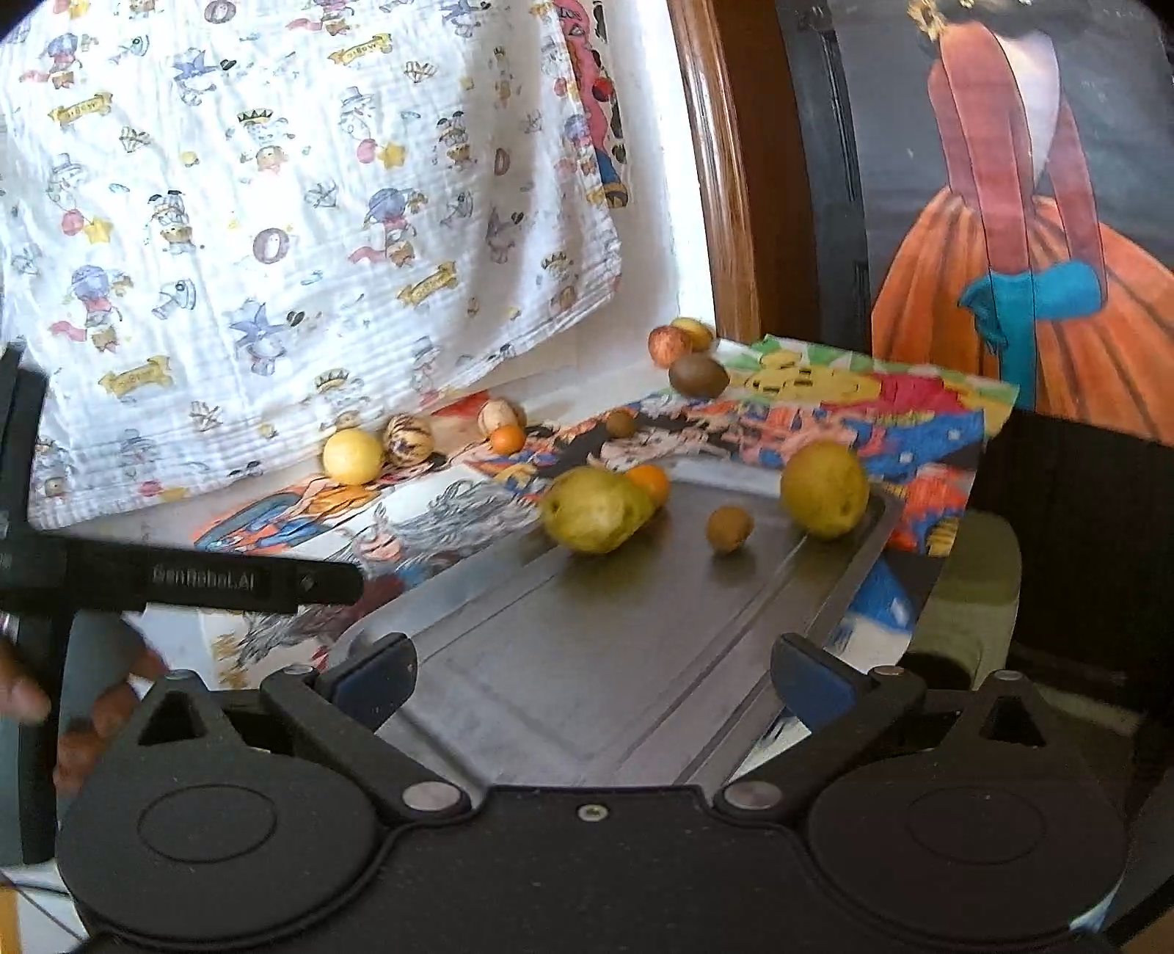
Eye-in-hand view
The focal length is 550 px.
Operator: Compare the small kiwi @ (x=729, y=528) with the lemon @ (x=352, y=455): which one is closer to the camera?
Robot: the small kiwi
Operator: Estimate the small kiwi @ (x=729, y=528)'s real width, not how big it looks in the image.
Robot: roughly 2.7 centimeters
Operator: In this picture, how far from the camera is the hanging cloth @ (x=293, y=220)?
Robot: roughly 39.7 centimeters
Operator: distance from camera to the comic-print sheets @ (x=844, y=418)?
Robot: roughly 44.4 centimeters
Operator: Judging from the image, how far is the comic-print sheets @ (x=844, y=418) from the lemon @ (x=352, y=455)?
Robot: roughly 44.4 centimeters
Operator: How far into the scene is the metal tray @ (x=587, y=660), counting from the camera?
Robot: roughly 24.7 centimeters
